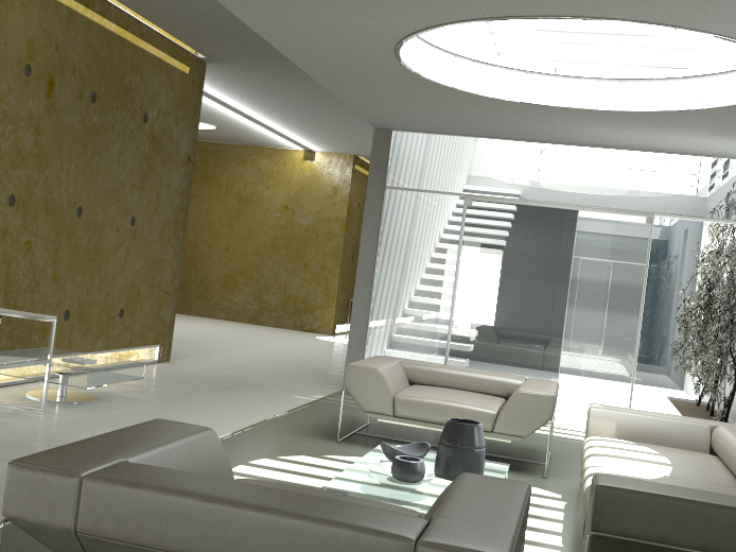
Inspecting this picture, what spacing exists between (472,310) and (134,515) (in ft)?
22.5

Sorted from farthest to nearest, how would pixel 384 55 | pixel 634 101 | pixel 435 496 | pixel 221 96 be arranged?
pixel 221 96 > pixel 634 101 > pixel 384 55 > pixel 435 496

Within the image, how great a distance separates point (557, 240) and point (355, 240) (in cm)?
903

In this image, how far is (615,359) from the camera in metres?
8.97

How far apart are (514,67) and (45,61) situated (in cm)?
366

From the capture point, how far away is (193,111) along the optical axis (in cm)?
1007

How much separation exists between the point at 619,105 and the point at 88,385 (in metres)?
4.46

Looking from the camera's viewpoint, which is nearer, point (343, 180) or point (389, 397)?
point (389, 397)

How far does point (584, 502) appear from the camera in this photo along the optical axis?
13.4 feet

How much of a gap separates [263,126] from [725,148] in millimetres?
8115

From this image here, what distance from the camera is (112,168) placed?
8.52 meters

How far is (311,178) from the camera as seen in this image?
17.1 meters

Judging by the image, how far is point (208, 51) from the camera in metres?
9.66

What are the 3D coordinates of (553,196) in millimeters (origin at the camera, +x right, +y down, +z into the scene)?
(1789, -766, 9163)

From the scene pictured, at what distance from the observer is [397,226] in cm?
950

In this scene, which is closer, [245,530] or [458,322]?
[245,530]

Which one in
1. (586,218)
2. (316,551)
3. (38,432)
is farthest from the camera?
(586,218)

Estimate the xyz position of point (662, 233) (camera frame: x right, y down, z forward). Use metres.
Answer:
(4.58, -0.67, 14.81)

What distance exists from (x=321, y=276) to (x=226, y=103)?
4921mm

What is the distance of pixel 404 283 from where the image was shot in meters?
9.47

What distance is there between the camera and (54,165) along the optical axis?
24.9 ft

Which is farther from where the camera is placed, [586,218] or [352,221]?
[352,221]

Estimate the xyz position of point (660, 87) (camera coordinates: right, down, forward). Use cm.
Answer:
(217, -140, 705)
